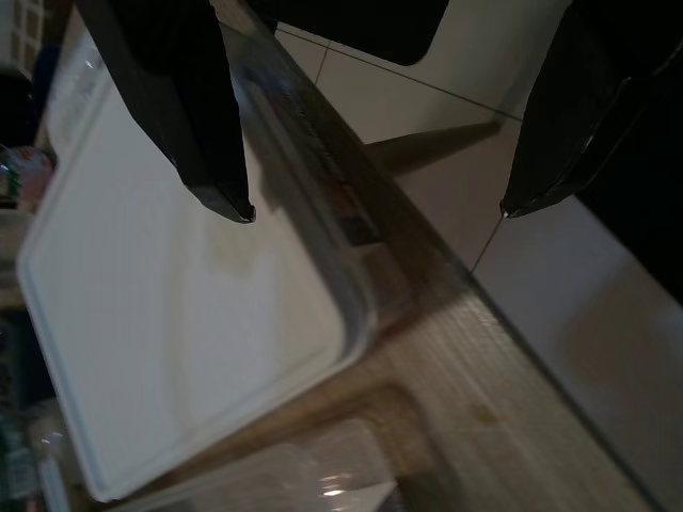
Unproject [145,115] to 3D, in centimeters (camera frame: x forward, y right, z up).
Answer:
(7.2, -3.3, 2.3)

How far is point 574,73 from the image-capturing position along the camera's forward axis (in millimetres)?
76

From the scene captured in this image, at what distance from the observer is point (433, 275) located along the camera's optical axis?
0.572 feet

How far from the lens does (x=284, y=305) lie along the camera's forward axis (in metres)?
0.16

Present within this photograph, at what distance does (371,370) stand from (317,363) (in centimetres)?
4.9

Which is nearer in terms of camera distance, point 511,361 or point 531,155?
point 531,155

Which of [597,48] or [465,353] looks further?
[465,353]

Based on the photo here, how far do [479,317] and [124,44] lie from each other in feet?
0.48

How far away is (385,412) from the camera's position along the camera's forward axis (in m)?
0.20

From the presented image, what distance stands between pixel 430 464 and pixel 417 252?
96 mm

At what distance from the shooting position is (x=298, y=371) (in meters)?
0.16

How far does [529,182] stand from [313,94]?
0.416ft

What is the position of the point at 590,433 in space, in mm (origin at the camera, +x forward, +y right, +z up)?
(155, 90, -66)

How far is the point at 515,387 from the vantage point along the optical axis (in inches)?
6.52

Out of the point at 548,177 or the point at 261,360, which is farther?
the point at 261,360

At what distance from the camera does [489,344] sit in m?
0.17

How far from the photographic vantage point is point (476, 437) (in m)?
0.18

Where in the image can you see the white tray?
(180, 319)
